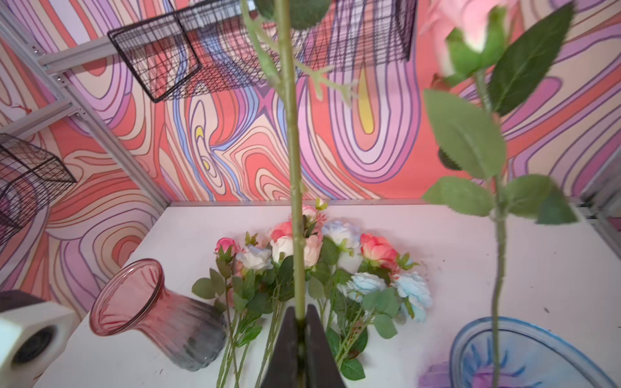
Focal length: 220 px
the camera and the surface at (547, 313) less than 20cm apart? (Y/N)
N
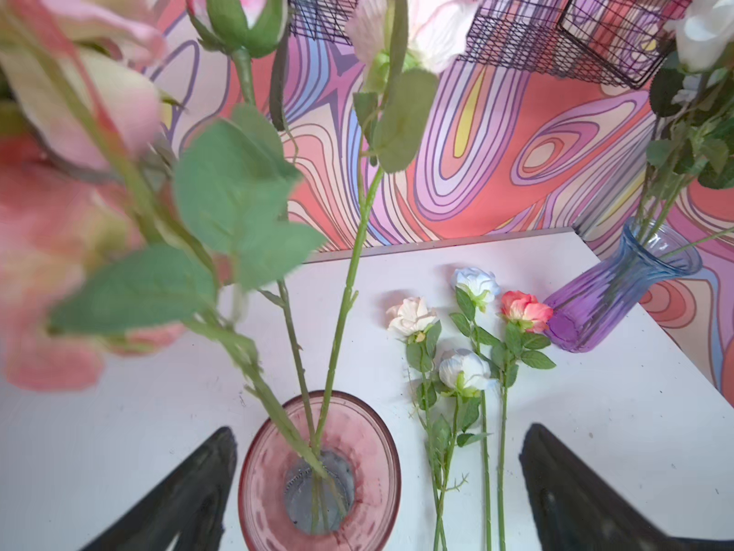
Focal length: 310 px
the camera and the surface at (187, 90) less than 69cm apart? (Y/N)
Y
